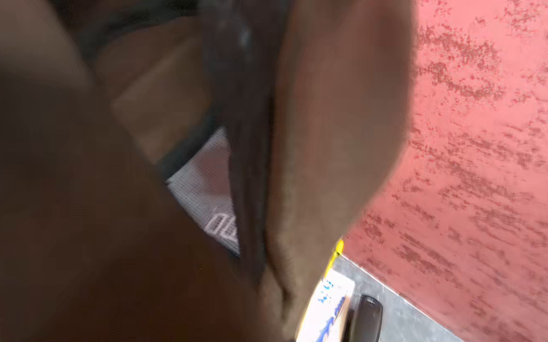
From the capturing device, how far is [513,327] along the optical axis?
0.391 meters

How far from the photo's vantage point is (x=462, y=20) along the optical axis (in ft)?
1.046

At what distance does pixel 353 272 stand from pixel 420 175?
163 mm

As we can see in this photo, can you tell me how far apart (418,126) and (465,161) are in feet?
0.226

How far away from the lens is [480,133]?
1.122ft

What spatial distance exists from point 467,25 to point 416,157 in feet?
0.504

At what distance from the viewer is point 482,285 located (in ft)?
1.300

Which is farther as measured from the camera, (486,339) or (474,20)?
(486,339)

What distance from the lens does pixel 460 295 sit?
41.7 centimetres

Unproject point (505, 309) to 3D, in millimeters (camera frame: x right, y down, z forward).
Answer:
(314, 177, 389)

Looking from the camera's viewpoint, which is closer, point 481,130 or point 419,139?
point 481,130

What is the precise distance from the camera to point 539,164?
1.053 ft

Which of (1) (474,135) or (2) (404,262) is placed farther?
(2) (404,262)

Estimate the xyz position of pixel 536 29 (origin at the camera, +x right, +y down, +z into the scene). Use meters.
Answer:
(0.262, -0.133, 0.290)

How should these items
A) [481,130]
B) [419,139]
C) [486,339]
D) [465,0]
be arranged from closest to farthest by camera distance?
[465,0]
[481,130]
[419,139]
[486,339]

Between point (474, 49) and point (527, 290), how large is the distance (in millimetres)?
292

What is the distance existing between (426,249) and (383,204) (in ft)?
0.283

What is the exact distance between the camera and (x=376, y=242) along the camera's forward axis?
1.540 feet

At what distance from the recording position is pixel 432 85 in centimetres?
35.4

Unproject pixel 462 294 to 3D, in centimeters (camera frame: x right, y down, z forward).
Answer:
(27.4, 16.9, 41.5)

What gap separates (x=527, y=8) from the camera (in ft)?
0.946

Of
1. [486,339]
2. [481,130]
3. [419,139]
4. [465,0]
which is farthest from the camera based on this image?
[486,339]

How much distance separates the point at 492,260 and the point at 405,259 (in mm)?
109
